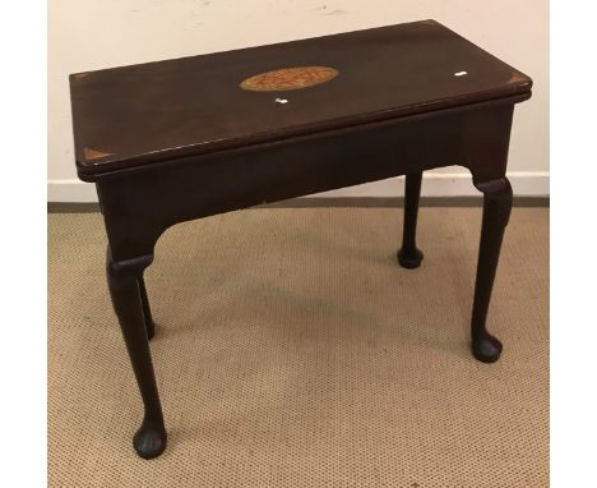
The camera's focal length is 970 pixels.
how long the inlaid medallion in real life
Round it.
19 centimeters

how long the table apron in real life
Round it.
75 centimeters

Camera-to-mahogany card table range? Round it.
173 centimeters

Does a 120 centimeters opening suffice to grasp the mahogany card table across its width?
yep

